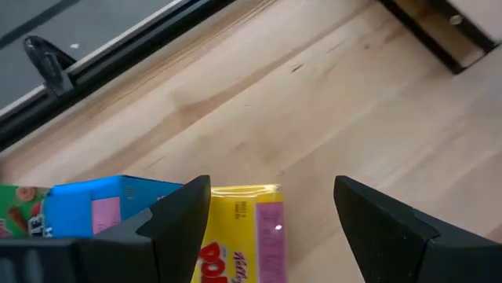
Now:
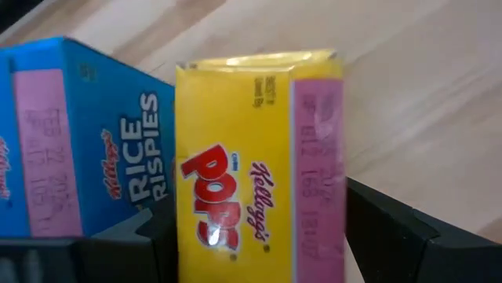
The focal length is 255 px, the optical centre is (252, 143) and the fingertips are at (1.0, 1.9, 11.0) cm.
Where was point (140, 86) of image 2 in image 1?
[157, 192]
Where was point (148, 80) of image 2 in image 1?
[162, 185]
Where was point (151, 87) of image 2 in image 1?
[163, 190]
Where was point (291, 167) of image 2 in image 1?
[257, 254]
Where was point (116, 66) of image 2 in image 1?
[147, 183]
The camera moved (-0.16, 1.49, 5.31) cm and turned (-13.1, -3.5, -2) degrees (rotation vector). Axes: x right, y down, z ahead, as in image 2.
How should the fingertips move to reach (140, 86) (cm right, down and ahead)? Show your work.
Match in image 1: (157, 192)
Lens distortion: small
Without the rotation = (157, 192) rotated by (13.1, 3.5, 2) degrees = (175, 130)
Disparity in y = 130 − 86 = 44 px
Pixels from centre = 130 − 143 = -13 px
Depth = (focal length × move down − pixels from centre × move ahead) / disparity = (255 × 1.49 − (-13) × 5.31) / 44 = (379.95 − (-69.03)) / 44 = 448.98 / 44 = 10.2 cm
Right of the camera = (x − centre x) × depth / focal length = (140 − 252) × 10.2 / 255 = -4.5 cm
Down from the camera = (y − centre y) × depth / focal length = (86 − 143) × 10.2 / 255 = -2.3 cm
Offset = (right, down, depth) − fingertips = (-4.5, -2.3, 10.2) − (1.0, 1.9, 11.0) = (-5.5, -4.2, -0.8) cm
Would the fingertips close on that exact spot? no
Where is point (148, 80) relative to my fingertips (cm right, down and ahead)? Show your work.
Match in image 1: (162, 185)
Lens distortion: small
Without the rotation = (162, 185) rotated by (13.1, 3.5, 2) degrees = (180, 123)
Disparity in y = 123 − 80 = 43 px
Pixels from centre = 123 − 143 = -20 px
Depth = (focal length × move down − pixels from centre × move ahead) / disparity = (255 × 1.49 − (-20) × 5.31) / 43 = (379.95 − (-106.2)) / 43 = 486.15 / 43 = 11.3 cm
Right of the camera = (x − centre x) × depth / focal length = (148 − 252) × 11.3 / 255 = -4.6 cm
Down from the camera = (y − centre y) × depth / focal length = (80 − 143) × 11.3 / 255 = -2.8 cm
Offset = (right, down, depth) − fingertips = (-4.6, -2.8, 11.3) − (1.0, 1.9, 11.0) = (-5.6, -4.7, 0.3) cm
Would the fingertips close on that exact spot? no
